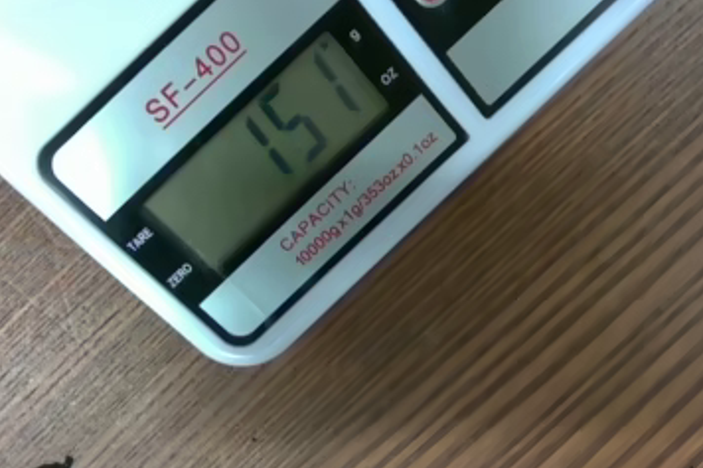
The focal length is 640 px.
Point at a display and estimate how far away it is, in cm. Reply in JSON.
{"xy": [239, 180], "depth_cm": 13.0}
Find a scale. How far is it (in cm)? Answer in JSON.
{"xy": [235, 85], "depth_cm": 12.5}
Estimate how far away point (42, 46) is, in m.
0.116
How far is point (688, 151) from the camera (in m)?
0.163
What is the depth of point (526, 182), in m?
0.159
